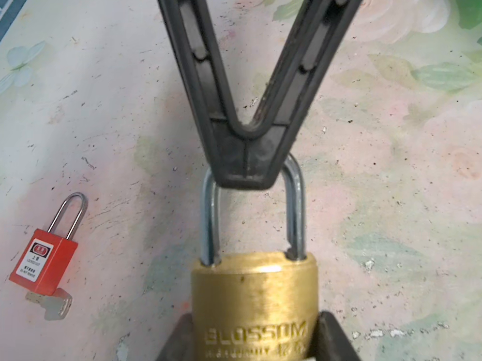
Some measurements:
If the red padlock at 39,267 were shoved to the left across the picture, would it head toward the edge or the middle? the edge
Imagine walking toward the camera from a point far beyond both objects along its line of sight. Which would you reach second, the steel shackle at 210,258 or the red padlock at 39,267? the steel shackle
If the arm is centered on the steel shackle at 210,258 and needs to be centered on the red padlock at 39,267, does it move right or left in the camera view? left
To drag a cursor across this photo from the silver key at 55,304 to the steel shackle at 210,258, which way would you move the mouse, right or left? right
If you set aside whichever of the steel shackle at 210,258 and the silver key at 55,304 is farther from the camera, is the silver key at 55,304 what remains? no
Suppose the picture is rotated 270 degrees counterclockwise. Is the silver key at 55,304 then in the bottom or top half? top
